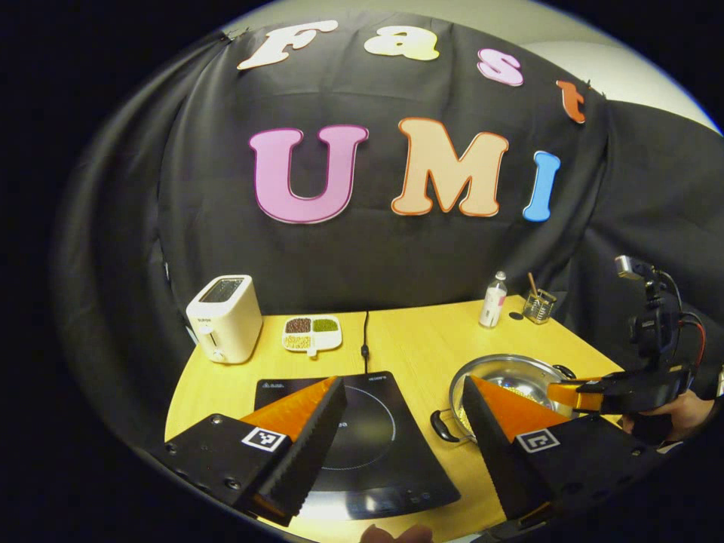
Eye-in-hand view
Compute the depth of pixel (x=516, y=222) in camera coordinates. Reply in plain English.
It's about 64.9 cm away.
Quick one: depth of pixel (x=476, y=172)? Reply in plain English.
Pixel (x=476, y=172) sits about 55.3 cm away.
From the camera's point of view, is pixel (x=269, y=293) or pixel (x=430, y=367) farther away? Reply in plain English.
That's pixel (x=269, y=293).
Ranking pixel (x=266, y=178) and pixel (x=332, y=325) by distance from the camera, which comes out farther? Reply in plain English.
Pixel (x=332, y=325).
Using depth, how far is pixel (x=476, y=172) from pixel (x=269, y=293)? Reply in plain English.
69.7 cm or so.
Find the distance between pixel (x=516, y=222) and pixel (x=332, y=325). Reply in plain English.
Somewhere around 67.6 cm.
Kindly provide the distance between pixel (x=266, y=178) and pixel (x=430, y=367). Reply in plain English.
About 63.9 cm apart.
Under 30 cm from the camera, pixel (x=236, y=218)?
No.
